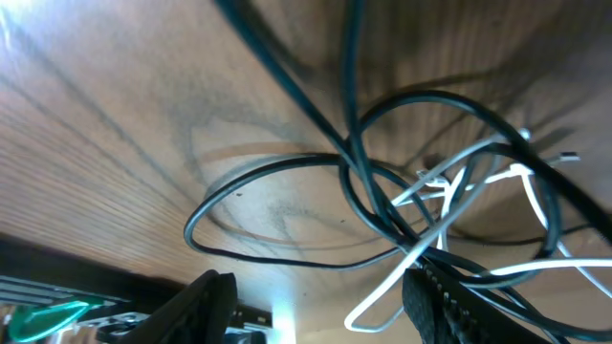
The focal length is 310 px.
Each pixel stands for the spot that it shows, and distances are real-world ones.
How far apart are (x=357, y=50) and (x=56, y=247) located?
0.225 m

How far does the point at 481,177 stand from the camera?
17.0cm

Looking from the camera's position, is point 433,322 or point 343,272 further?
point 343,272

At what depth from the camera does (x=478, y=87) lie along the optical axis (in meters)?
0.117

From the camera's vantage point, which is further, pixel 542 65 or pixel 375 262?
pixel 375 262

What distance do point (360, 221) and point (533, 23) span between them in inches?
5.80

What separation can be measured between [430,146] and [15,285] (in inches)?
10.62

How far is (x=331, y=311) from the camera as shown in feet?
1.812

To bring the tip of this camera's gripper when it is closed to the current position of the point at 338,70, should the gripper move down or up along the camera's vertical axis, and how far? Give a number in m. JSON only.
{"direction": "up", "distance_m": 0.068}

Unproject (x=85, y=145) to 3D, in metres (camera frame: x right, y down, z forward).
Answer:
(-0.089, -0.011, 0.122)

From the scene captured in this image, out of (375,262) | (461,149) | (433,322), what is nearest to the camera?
(433,322)

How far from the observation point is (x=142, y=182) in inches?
5.83

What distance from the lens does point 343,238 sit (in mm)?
240

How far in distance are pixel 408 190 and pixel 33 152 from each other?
169 mm

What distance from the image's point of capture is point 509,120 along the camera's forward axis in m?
0.136

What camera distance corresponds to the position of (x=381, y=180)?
168 millimetres

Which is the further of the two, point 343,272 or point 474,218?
point 343,272

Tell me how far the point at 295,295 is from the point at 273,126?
0.328 m

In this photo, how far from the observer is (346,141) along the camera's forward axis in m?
0.130

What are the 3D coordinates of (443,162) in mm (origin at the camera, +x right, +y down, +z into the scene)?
(65, -5, 149)

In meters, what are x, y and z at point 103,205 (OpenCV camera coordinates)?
(-0.108, 0.017, 0.162)

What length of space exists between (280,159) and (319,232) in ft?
0.317

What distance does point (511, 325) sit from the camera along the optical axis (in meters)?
0.060

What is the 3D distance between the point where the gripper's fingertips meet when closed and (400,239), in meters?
0.067

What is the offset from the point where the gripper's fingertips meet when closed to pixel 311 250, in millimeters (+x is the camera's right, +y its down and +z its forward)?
(3, 30, 162)

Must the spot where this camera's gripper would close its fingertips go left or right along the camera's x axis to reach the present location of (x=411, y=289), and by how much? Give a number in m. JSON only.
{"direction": "right", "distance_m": 0.034}

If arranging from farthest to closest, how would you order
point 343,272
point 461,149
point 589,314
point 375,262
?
point 589,314
point 343,272
point 375,262
point 461,149
